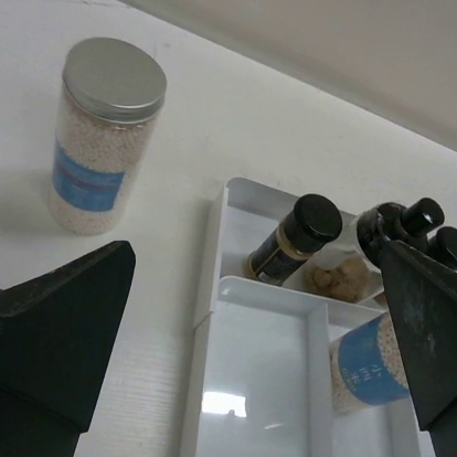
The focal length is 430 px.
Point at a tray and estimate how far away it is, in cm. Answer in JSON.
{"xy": [258, 402], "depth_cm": 33.2}
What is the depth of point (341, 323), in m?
0.400
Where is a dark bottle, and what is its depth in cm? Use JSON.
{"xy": [312, 224], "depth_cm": 31.2}
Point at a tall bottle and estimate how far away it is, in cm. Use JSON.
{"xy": [344, 269], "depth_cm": 37.4}
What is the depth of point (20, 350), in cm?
8.5
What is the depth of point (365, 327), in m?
0.322
